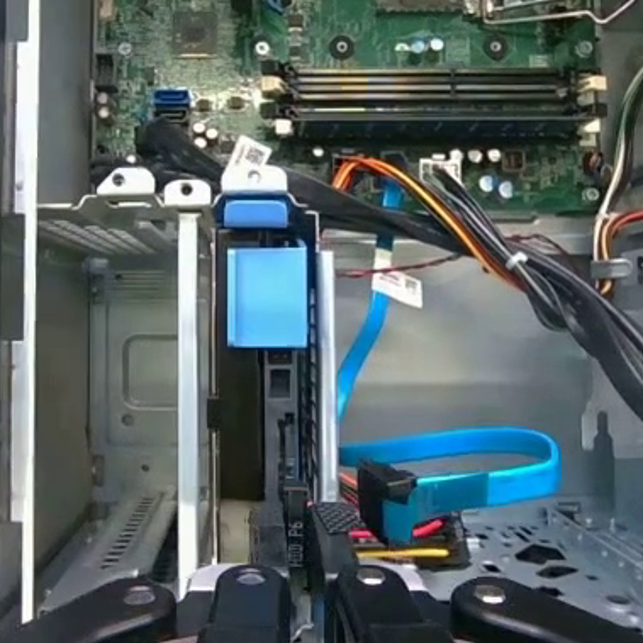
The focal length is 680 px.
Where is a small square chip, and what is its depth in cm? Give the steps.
Position in the image: (194, 27)
Endpoints: (194, 12), (194, 56)
Apparent span = 56 - 12 = 44 px
True span ≈ 2.2 cm
Depth = focal length * true span / apparent span = 680 * 2.2 / 44 = 34.0 cm
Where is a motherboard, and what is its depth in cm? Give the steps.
Position in the image: (290, 12)
Endpoints: (99, 38), (596, 38)
Apparent span = 596 - 99 = 497 px
True span ≈ 24.5 cm
Depth = focal length * true span / apparent span = 680 * 24.5 / 497 = 33.5 cm
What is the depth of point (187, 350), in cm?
18.3
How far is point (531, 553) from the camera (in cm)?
28.3
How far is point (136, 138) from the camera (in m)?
0.295
